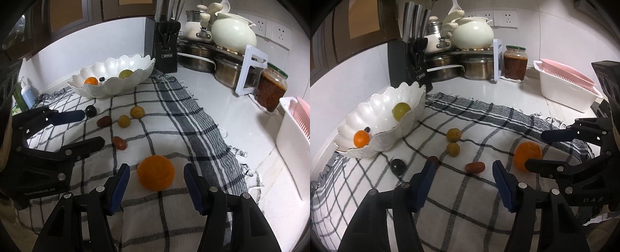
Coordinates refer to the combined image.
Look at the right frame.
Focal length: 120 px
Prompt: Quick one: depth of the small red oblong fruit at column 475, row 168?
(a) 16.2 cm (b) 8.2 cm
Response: (a) 16.2 cm

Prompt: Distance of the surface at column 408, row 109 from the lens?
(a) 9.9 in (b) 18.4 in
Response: (a) 9.9 in

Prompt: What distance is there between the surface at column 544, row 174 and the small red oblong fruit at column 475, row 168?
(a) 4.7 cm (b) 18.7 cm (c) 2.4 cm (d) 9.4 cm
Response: (d) 9.4 cm

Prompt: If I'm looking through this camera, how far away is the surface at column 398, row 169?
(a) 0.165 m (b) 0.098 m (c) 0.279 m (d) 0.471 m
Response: (a) 0.165 m

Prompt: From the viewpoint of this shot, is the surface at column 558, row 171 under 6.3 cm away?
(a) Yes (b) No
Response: (b) No

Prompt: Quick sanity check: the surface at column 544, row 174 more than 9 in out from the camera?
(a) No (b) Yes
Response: (a) No

